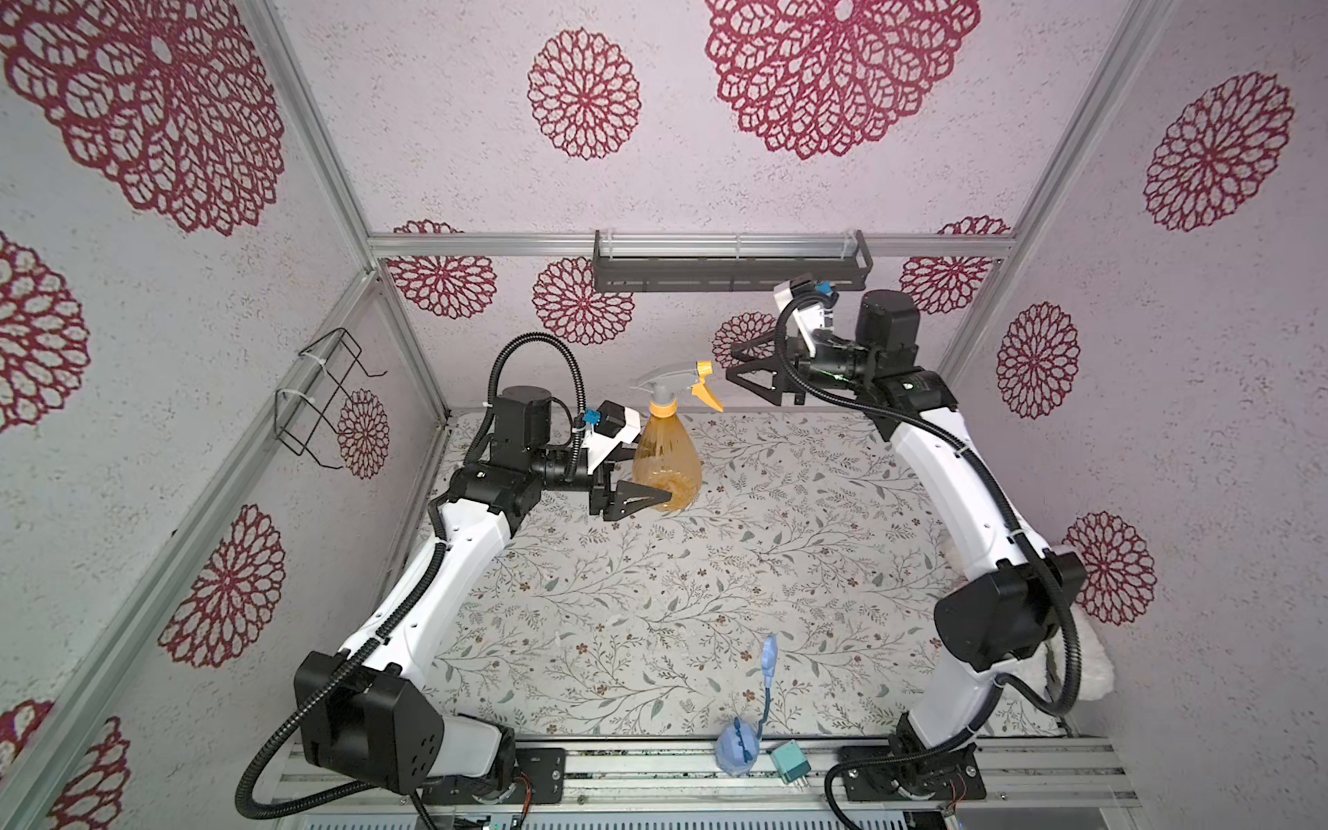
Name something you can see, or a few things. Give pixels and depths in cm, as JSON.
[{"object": "teal power adapter", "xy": [794, 766], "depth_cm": 74.5}]
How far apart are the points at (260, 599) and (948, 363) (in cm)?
135.1
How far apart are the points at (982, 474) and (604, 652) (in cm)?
63.4
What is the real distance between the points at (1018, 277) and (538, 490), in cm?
97.8
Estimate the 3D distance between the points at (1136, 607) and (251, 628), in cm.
125.0
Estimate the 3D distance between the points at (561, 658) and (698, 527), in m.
0.355
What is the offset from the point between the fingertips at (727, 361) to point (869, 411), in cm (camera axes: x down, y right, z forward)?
7.5, 15.3, -8.8
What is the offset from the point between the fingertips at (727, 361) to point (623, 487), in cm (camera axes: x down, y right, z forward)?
16.3, -13.3, -7.5
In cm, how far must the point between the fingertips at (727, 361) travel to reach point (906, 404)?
22.8
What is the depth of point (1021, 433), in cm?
98.1
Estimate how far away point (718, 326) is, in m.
1.111
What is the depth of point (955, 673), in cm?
56.3
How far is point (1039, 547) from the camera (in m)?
0.478
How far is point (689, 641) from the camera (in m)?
0.889
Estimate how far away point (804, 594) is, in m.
0.943
